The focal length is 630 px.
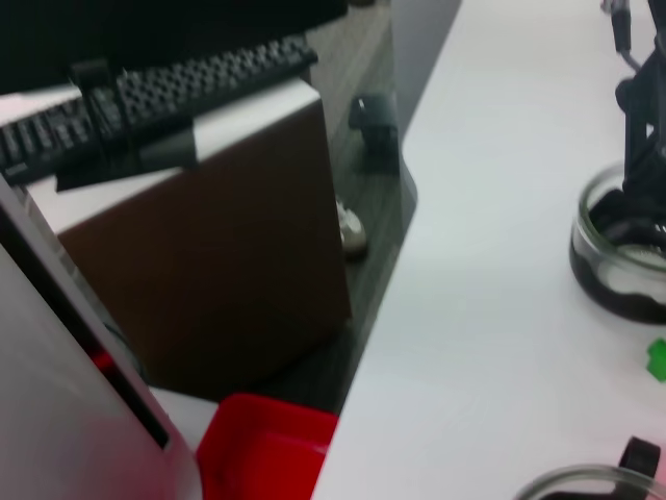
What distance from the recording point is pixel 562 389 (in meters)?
0.290

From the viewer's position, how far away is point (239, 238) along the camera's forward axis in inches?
34.12

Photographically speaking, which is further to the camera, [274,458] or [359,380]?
[274,458]

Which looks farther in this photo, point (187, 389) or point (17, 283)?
point (187, 389)

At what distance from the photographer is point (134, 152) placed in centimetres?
77.7

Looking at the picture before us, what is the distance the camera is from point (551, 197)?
1.221 feet

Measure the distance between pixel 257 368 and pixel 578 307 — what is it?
0.815m

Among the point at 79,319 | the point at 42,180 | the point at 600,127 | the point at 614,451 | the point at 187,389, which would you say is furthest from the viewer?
the point at 187,389

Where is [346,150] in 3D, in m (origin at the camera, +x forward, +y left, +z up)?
(1.531, -0.016, 0.250)

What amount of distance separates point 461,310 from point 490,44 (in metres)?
0.257

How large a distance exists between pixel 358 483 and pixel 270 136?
58.8 cm

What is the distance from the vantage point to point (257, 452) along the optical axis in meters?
0.793

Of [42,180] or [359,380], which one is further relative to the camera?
[42,180]

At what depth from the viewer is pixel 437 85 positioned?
464 millimetres

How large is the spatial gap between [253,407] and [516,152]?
1.739ft

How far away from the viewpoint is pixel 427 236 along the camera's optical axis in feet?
1.197

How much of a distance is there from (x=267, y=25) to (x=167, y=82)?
17.2cm

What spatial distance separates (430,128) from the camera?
0.432 metres

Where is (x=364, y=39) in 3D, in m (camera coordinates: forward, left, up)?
(1.874, -0.075, 0.633)

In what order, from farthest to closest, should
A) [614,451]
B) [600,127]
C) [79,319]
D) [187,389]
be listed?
[187,389]
[79,319]
[600,127]
[614,451]

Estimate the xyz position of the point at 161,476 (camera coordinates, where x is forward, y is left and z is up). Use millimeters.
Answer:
(681, 190, -239)

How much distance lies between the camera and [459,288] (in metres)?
0.337

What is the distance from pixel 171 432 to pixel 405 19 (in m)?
0.618
